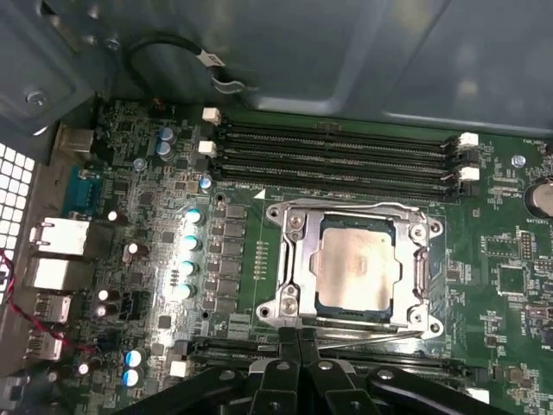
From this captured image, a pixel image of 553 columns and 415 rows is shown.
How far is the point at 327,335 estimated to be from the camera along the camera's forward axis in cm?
18.5

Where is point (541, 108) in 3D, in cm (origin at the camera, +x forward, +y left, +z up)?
(18.4, -14.5, 5.6)

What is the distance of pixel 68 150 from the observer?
7.04 inches

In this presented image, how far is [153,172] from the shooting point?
0.662ft

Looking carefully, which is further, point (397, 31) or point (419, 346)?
point (419, 346)

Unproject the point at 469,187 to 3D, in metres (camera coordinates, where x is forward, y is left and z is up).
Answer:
(0.186, -0.106, 0.013)

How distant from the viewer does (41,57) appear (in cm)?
12.9

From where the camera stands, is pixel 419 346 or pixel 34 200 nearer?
pixel 34 200

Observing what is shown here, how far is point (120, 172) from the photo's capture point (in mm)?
201

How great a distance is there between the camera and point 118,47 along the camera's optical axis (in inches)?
6.34

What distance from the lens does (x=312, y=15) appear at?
139 mm

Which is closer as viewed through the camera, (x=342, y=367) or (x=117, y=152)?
(x=342, y=367)

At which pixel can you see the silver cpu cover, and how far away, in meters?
(294, 260), 0.189 meters

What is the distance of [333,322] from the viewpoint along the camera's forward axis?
0.18 m

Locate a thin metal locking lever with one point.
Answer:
(374, 339)

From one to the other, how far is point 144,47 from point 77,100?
40 millimetres

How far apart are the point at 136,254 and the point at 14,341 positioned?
65 millimetres

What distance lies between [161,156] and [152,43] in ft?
0.20

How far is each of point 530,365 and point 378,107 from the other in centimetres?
16.6
